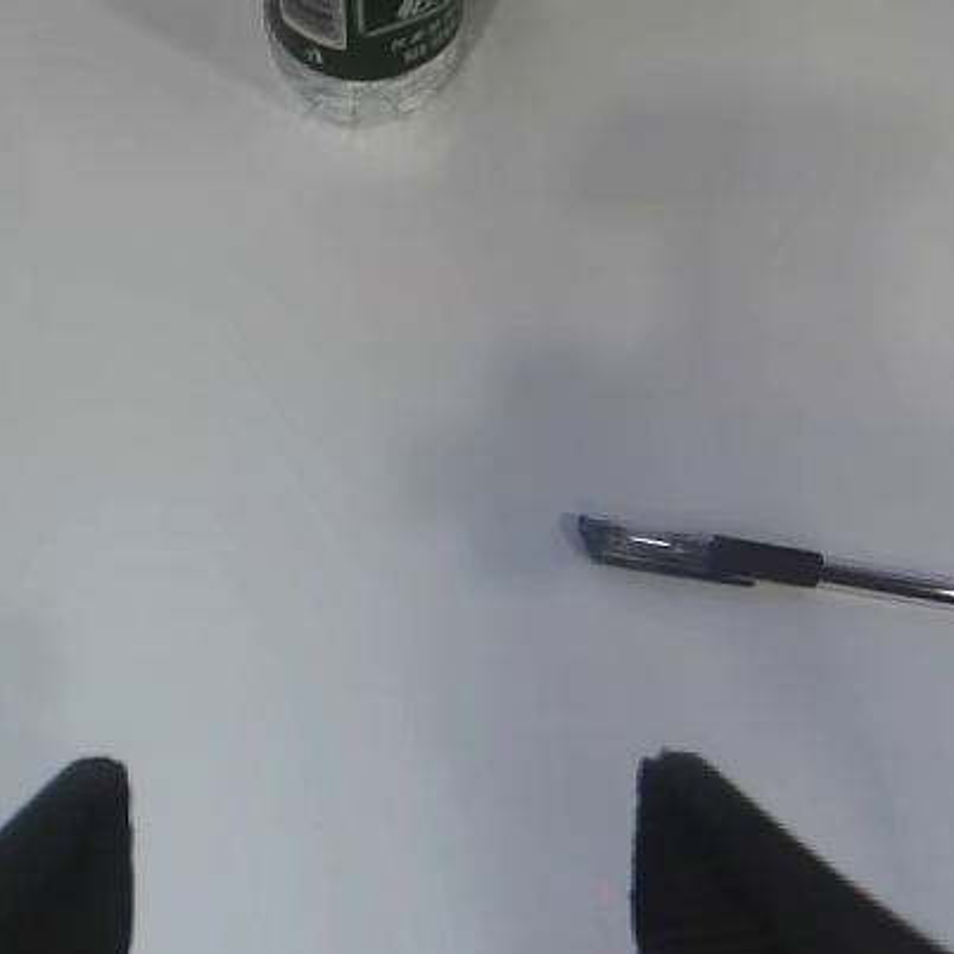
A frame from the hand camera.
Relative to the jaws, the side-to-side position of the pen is 10 cm to the right.
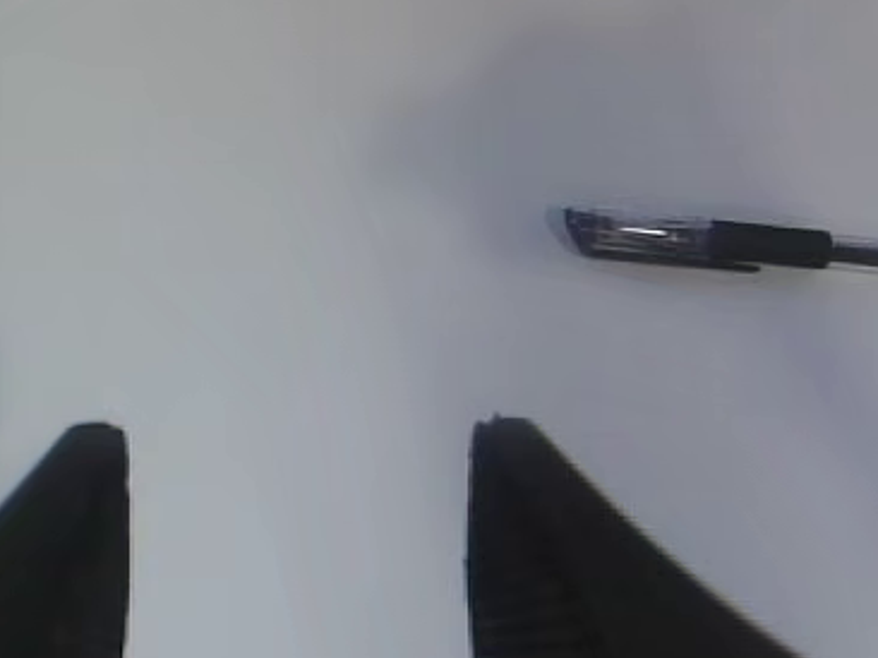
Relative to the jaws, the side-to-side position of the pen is 11 cm to the right.
